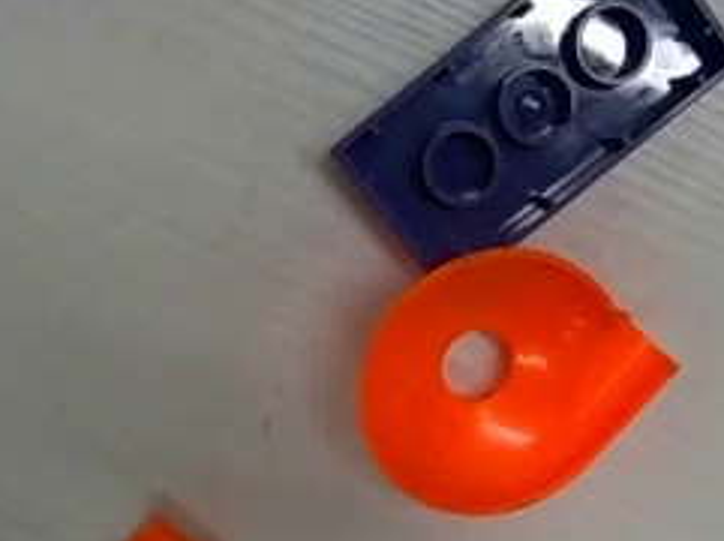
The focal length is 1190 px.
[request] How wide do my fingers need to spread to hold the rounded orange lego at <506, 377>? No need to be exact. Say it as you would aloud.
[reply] Forty-eight millimetres.
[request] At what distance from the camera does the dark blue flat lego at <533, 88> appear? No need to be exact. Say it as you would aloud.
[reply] One hundred ninety-six millimetres.
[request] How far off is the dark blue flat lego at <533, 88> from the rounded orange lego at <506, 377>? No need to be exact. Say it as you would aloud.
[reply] Forty-eight millimetres.
